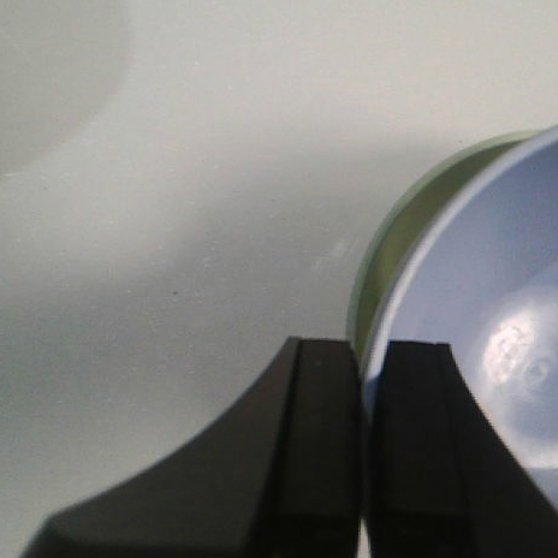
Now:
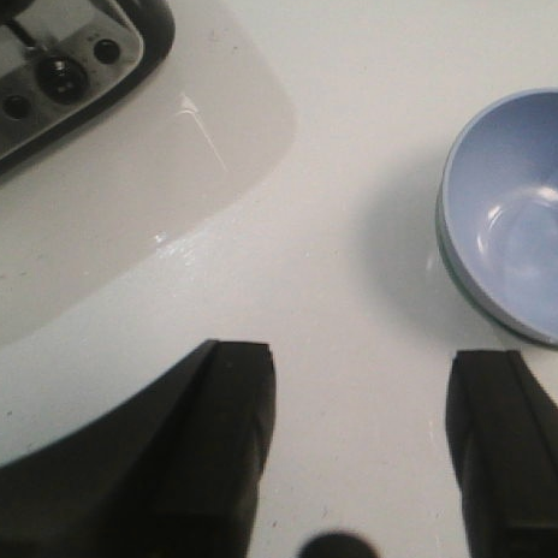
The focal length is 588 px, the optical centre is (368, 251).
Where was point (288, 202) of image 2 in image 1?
[99, 189]
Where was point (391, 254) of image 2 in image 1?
[266, 297]
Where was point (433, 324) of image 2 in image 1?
hidden
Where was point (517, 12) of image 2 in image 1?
out of view
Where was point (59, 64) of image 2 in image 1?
out of view
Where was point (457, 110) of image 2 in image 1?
[395, 70]
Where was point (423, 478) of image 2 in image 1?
out of view
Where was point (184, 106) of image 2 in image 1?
out of view
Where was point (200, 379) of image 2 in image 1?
on the gripper
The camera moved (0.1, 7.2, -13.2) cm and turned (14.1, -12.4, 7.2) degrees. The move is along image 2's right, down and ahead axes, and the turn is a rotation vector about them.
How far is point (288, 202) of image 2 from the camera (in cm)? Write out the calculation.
In image 1: (99, 189)
Lens distortion: small
Without the rotation = (99, 189) rotated by (-14.1, 12.4, -7.2) degrees = (243, 359)
Parallax in y = 359 − 202 = 157 px
Pixels from centre = 359 − 251 = 108 px
Depth = (focal length × move down − pixels from centre × move ahead) / parallax = (588 × 7.2 − 108 × (-13.2)) / 157 = (4233.6 − (-1425.6)) / 157 = 5659.2 / 157 = 36.0 cm
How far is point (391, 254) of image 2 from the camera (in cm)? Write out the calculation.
In image 1: (266, 297)
Lens distortion: small
Without the rotation = (266, 297) rotated by (-14.1, 12.4, -7.2) degrees = (409, 452)
Parallax in y = 452 − 254 = 198 px
Pixels from centre = 452 − 251 = 201 px
Depth = (focal length × move down − pixels from centre × move ahead) / parallax = (588 × 7.2 − 201 × (-13.2)) / 198 = (4233.6 − (-2653.2)) / 198 = 6886.8 / 198 = 34.8 cm
